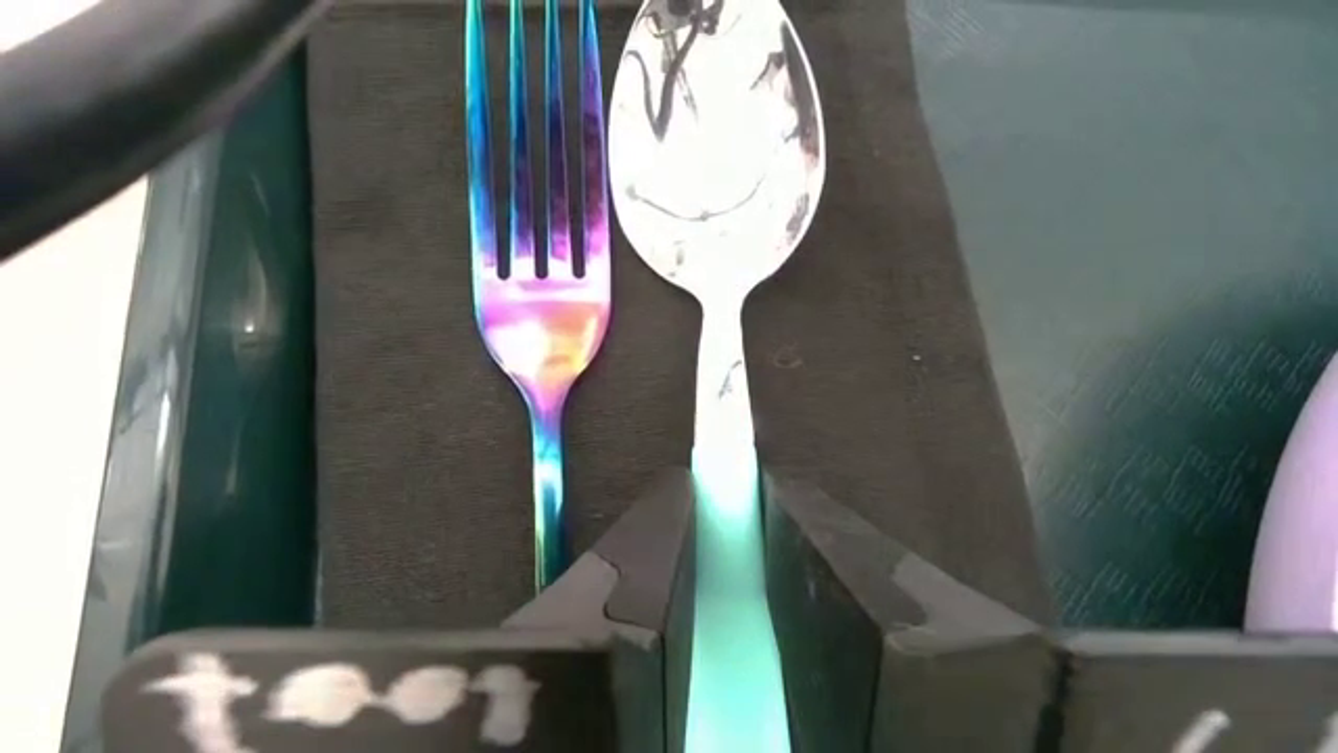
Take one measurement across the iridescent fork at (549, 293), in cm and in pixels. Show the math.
Physical size ≈ 2.4 cm
Edges: (474, 296), (608, 291)
Size in the image = √((608 - 474)² + (296 - 291)²) = 134 px
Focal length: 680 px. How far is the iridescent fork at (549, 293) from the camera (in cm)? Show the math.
Distance from the camera = focal length · physical size / size in the image = 680 · 2.4 / 134 = 12.2 cm
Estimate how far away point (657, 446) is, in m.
0.121
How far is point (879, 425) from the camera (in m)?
0.131
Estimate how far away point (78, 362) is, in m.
0.114
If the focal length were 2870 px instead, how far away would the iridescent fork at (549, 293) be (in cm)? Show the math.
Distance from the camera = focal length · physical size / size in the image = 2870 · 2.4 / 134 = 51.4 cm
